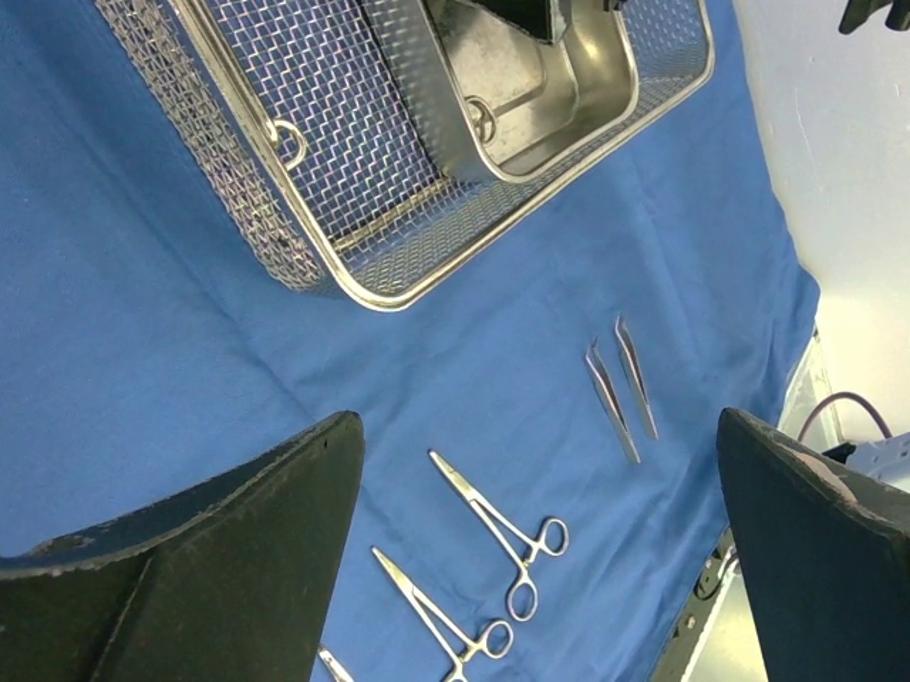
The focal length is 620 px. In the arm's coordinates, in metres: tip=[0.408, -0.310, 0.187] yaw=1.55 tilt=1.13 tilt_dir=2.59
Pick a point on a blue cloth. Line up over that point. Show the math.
Blue cloth: at (134, 363)
Where the gripper would land: (252, 390)
Gap right in the image ≈ -0.044 m
Gap up in the image ≈ 0.013 m
Image right, in the arm's axes = (cos(yaw), sin(yaw)) = (cos(1.55), sin(1.55)) = (0.021, 1.000)
Image up, in the arm's axes = (-sin(yaw), cos(yaw)) = (-1.000, 0.021)
Move = gap right × image right + gap up × image up = -0.044 × (0.021, 1.000) + 0.013 × (-1.000, 0.021) = (-0.014, -0.044) m
Goal = tip + move = (0.408, -0.310) + (-0.014, -0.044) = (0.394, -0.354) m
Length of the move = √((-0.014)² + (-0.044)²) = 0.046 m
Lined up before moving (within 0.02 m)? 0.046 ≥ 0.02, so no
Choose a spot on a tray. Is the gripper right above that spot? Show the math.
Tray: at (511, 98)
Where the gripper would land: (252, 390)
Gap right in the image ≈ 0.148 m
Gap up in the image ≈ 0.168 m
Image right, in the arm's axes = (cos(yaw), sin(yaw)) = (cos(1.55), sin(1.55)) = (0.021, 1.000)
Image up, in the arm's axes = (-sin(yaw), cos(yaw)) = (-1.000, 0.021)
Move = gap right × image right + gap up × image up = 0.148 × (0.021, 1.000) + 0.168 × (-1.000, 0.021) = (-0.165, 0.152) m
Goal = tip + move = (0.408, -0.310) + (-0.165, 0.152) = (0.243, -0.158) m
Length of the move = √((-0.165)² + 0.152²) = 0.224 m
Lined up (within 0.02 m)? 0.224 ≥ 0.02, so no
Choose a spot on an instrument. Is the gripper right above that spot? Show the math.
Instrument: at (536, 546)
Where the gripper would land: (252, 390)
Gap right in the image ≈ 0.185 m
Gap up in the image ≈ -0.112 m
Image right, in the arm's axes = (cos(yaw), sin(yaw)) = (cos(1.55), sin(1.55)) = (0.021, 1.000)
Image up, in the arm's axes = (-sin(yaw), cos(yaw)) = (-1.000, 0.021)
Move = gap right × image right + gap up × image up = 0.185 × (0.021, 1.000) + (-0.112) × (-1.000, 0.021) = (0.116, 0.183) m
Goal = tip + move = (0.408, -0.310) + (0.116, 0.183) = (0.524, -0.127) m
Length of the move = √(0.116² + 0.183²) = 0.217 m
Lined up (within 0.02 m)? 0.217 ≥ 0.02, so no
